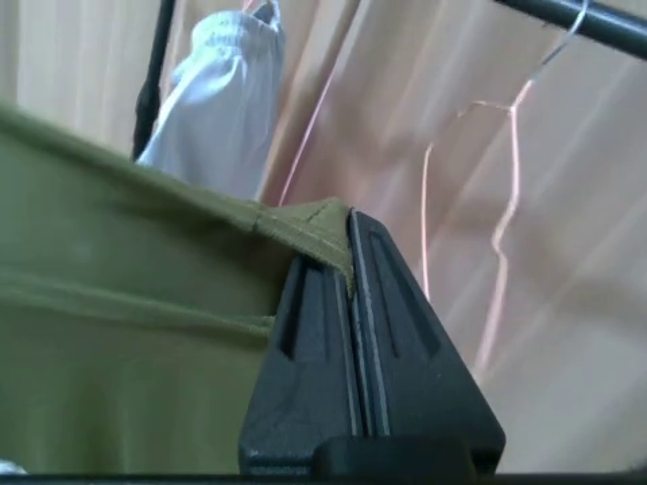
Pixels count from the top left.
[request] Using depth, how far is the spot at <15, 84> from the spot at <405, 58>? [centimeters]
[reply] 100.3 centimeters
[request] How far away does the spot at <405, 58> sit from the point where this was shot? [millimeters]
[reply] 586 millimeters
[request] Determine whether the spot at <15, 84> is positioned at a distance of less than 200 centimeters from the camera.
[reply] Yes
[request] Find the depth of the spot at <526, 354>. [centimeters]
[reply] 68.3 centimeters
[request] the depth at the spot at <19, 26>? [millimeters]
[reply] 945 millimeters
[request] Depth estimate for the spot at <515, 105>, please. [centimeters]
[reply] 54.6 centimeters
